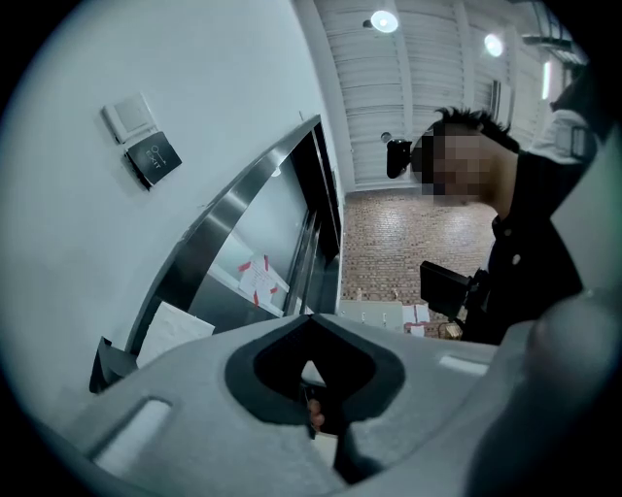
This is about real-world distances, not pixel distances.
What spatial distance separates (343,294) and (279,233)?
197.2cm

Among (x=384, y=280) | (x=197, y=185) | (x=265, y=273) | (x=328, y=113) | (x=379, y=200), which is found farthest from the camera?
(x=379, y=200)

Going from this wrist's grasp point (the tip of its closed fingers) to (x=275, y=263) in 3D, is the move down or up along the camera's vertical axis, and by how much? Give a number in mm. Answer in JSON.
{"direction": "down", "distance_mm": 61}

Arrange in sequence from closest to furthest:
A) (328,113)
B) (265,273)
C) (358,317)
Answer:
(265,273) → (358,317) → (328,113)

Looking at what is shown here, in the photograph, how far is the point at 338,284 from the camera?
2.178m

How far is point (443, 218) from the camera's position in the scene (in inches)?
118.63

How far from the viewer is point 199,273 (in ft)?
0.828

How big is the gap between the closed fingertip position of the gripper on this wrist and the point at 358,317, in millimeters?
2079

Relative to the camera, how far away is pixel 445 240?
262.5 cm

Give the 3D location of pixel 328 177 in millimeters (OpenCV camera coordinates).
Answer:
(253, -1015, 2004)

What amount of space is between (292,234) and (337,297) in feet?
4.249

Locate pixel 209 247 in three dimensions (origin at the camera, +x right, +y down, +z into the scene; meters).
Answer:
(-0.221, 0.001, 0.279)

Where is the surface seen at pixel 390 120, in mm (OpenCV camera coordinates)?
(2340, -3757, 3235)

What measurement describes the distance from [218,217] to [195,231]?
67 mm

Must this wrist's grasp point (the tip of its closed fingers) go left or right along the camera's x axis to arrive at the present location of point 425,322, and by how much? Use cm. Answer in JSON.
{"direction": "right", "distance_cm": 178.0}

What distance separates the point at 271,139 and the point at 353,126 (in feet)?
14.501

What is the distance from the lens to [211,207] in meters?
0.294

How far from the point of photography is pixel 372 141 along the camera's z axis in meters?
3.729

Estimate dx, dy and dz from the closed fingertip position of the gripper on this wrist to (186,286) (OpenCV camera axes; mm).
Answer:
(-244, 23, 111)

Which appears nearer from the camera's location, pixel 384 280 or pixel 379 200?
pixel 384 280

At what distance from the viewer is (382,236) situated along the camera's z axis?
3192mm

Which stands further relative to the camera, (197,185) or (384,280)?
(384,280)

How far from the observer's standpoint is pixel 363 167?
4.397 meters

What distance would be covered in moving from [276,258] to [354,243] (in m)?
2.598

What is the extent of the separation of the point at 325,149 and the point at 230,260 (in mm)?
1847

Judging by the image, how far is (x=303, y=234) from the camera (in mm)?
1468

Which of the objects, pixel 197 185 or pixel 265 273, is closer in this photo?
pixel 197 185
